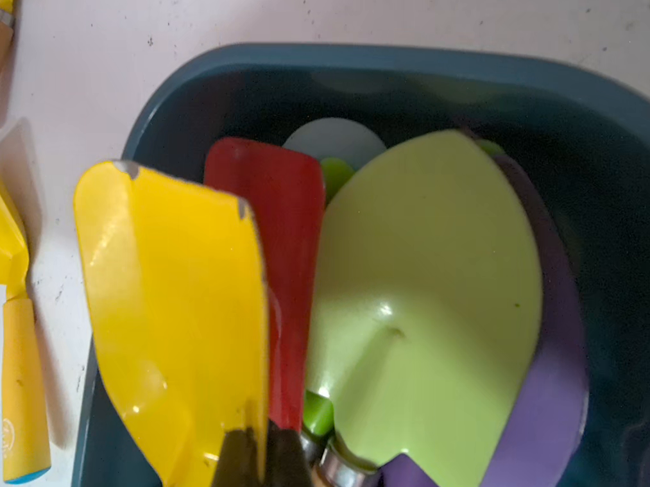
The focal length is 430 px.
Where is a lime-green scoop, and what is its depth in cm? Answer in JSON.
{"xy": [430, 289], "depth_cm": 12.3}
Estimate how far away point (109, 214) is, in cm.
11.6
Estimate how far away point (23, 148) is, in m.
0.306
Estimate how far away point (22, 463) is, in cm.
25.8
